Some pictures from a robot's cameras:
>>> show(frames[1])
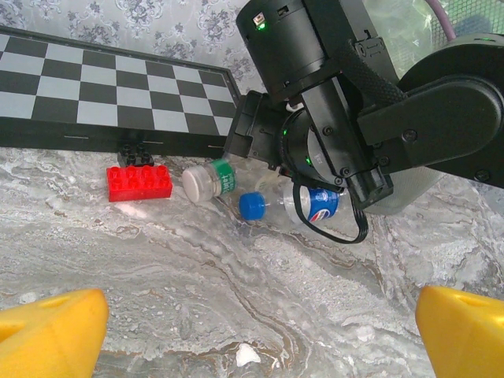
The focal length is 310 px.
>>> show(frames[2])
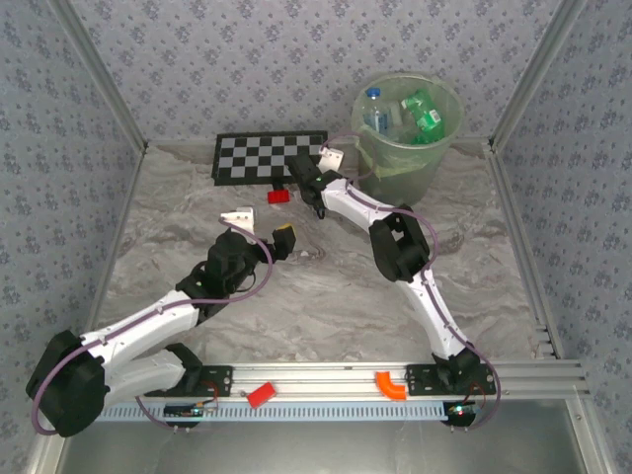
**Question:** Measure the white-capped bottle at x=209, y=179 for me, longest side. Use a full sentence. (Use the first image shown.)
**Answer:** Tip to tip, the white-capped bottle at x=209, y=179 measures about 0.059 metres.

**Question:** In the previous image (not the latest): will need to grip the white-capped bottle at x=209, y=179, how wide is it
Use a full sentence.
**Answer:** The white-capped bottle at x=209, y=179 is roughly 0.037 metres across.

